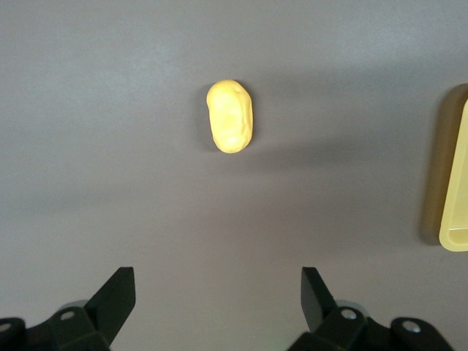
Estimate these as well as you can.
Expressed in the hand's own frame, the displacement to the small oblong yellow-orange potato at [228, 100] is 0.1 cm to the right, 13.9 cm up and 18.7 cm forward.
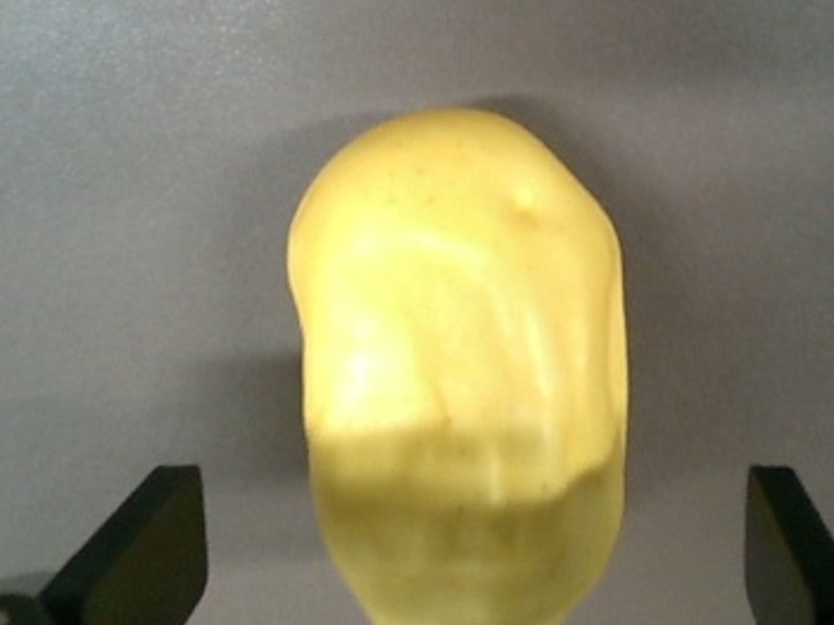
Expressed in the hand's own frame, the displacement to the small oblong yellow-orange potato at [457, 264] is 0.1 cm to the left, 5.3 cm up and 2.8 cm back.
